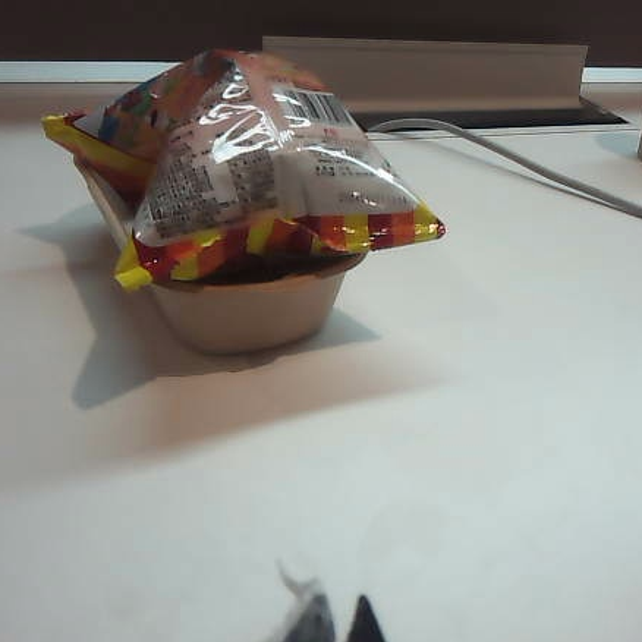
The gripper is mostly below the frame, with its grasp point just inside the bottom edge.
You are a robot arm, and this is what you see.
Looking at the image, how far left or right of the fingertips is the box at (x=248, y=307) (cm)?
That's 6.2 cm left.

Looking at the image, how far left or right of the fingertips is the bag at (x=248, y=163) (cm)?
That's 5.6 cm left.

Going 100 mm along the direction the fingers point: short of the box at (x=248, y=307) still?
yes

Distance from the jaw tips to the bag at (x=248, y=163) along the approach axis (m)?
0.210 m from the fingertips.

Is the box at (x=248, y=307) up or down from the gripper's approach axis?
It's down in the gripper's frame.

